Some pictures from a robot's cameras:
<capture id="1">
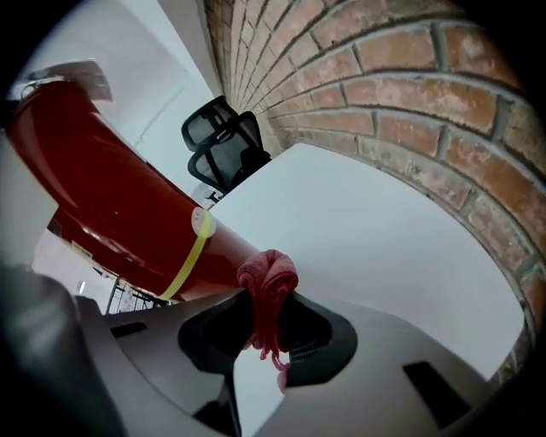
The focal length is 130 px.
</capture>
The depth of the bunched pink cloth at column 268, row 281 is 9.4 cm.
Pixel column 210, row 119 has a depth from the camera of 49.2 cm.
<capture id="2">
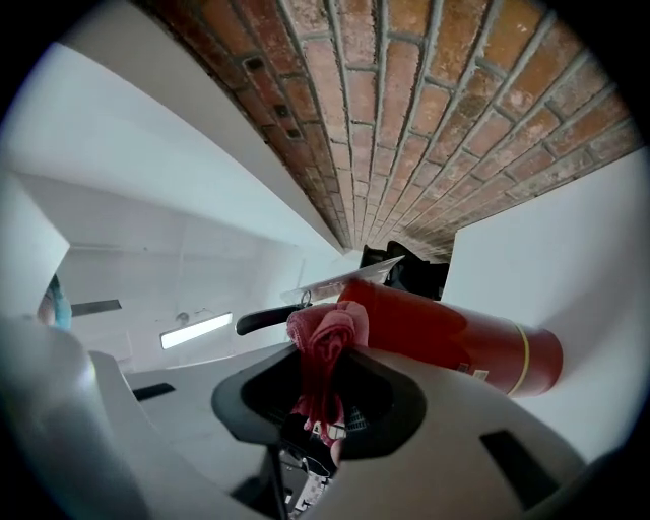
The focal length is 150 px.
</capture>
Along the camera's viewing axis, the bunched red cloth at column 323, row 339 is 9.1 cm out.
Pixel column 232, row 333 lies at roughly 285.2 cm from the camera.
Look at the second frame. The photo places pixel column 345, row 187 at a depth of 55.6 cm.
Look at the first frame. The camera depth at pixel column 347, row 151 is 28.3 cm.
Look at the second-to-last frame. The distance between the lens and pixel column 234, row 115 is 58.7 cm.
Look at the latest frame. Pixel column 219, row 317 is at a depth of 212.7 cm.
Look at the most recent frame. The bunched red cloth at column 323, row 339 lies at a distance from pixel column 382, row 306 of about 8.2 cm.
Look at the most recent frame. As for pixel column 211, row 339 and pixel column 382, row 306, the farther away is pixel column 211, row 339.
